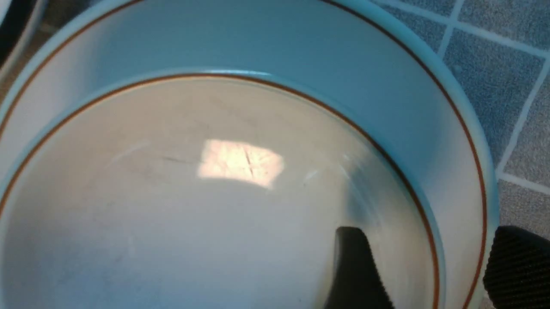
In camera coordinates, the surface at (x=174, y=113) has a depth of 137 millimeters.
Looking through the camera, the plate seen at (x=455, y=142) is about 132 millimeters away.
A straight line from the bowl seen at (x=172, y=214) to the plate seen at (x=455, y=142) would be 104 millimeters long.
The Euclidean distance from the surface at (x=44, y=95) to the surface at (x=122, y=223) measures 52 millimeters.
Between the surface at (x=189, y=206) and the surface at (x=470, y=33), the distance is 119 millimeters.
